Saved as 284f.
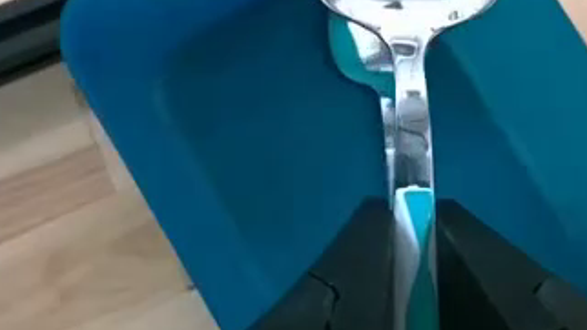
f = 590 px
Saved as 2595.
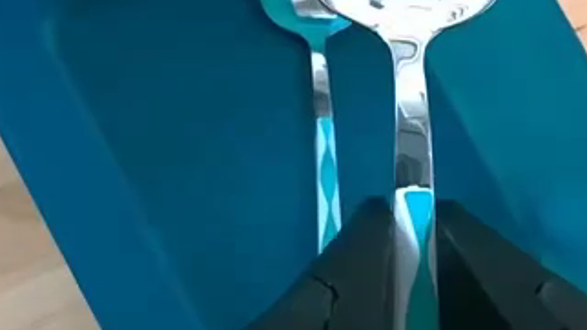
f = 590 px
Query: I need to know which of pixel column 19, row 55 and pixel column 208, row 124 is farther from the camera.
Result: Pixel column 208, row 124.
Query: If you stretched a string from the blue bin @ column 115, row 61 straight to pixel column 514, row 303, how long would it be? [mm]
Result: 151 millimetres.
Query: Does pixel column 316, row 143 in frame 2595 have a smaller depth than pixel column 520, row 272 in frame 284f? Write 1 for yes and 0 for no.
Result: 0
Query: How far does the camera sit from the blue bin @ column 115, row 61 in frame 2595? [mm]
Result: 185 millimetres.
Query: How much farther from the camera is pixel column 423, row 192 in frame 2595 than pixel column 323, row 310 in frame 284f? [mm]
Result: 31 millimetres.
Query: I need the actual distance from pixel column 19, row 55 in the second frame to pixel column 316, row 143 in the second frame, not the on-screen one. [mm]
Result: 86 millimetres.
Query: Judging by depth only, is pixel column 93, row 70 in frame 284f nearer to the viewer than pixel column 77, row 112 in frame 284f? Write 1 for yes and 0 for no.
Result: 1
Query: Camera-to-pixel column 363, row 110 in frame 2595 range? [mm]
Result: 193 millimetres.
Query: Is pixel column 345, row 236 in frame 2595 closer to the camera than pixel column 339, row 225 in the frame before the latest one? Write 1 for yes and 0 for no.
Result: 1
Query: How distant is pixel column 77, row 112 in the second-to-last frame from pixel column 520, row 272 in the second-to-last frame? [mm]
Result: 185 millimetres.
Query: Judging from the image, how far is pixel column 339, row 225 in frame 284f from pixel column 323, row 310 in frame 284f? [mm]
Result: 149 millimetres.
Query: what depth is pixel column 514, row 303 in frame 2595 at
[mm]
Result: 66 millimetres.
